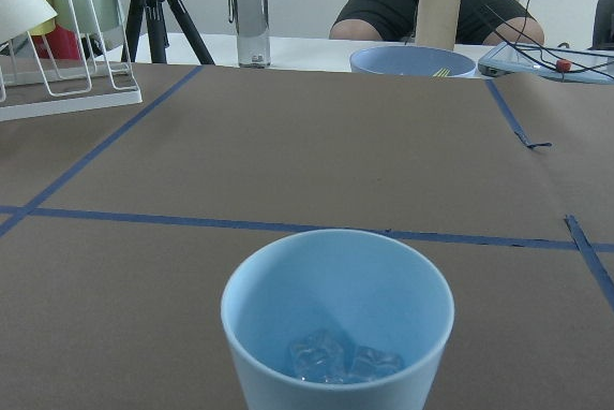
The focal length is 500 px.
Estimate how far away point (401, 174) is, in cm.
43.6
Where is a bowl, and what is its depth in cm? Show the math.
Position in the image: (399, 60)
Edges: (349, 58), (475, 62)
Span in pixels = sqrt((475 - 349)**2 + (62 - 58)**2) = 126 px
Physical span ~ 19.8 cm
Depth = focal length * physical span / span in pixels = 500 * 19.8 / 126 = 78.6 cm
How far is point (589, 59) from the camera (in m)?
1.073
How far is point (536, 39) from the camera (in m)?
1.320
